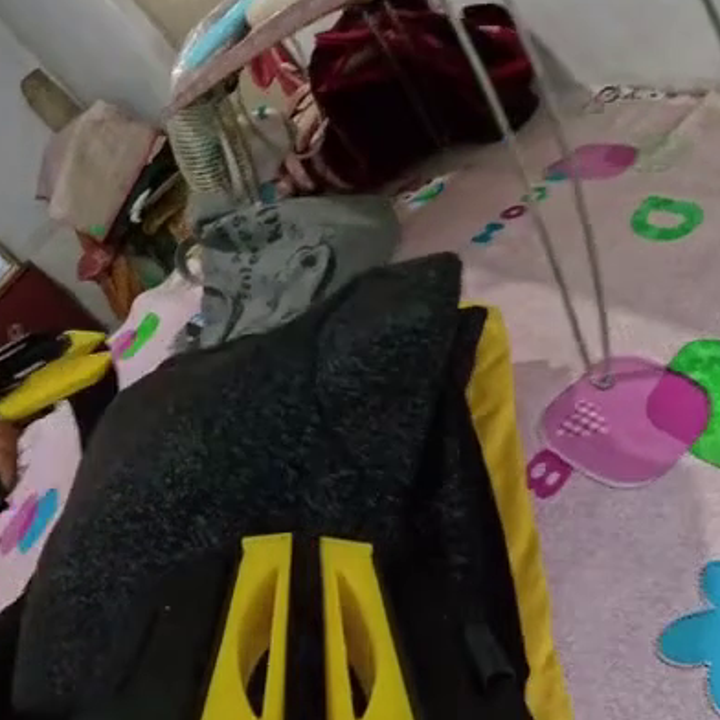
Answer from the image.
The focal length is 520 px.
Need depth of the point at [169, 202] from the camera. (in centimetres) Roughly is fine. about 267 cm
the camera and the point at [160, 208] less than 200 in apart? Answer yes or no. yes
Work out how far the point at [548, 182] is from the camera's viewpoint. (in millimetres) about 758 mm
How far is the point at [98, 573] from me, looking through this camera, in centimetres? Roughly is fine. about 23 cm
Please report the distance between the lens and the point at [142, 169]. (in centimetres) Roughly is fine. about 266 cm
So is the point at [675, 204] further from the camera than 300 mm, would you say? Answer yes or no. yes
